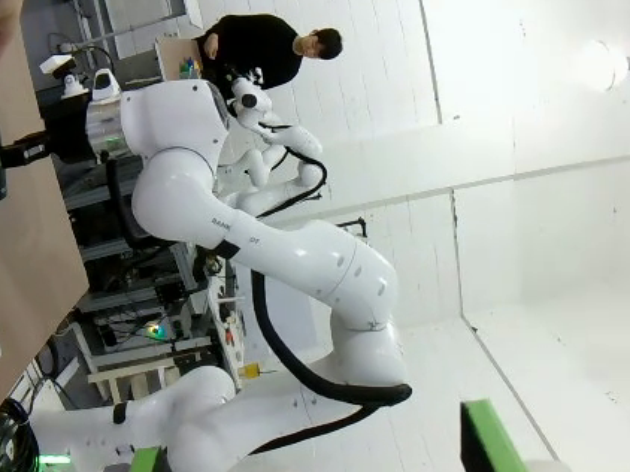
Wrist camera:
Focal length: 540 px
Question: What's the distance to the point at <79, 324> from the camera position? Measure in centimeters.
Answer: Depth: 263.8 centimeters.

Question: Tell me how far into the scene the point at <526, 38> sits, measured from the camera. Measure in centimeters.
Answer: Depth: 340.0 centimeters.

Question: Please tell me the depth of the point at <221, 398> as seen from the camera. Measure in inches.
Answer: Close to 35.0 inches.

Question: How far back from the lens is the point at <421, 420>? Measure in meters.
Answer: That's 3.132 meters.

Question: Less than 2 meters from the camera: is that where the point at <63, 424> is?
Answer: yes

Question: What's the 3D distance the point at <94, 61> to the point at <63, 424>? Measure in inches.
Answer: 111.6 inches or so.

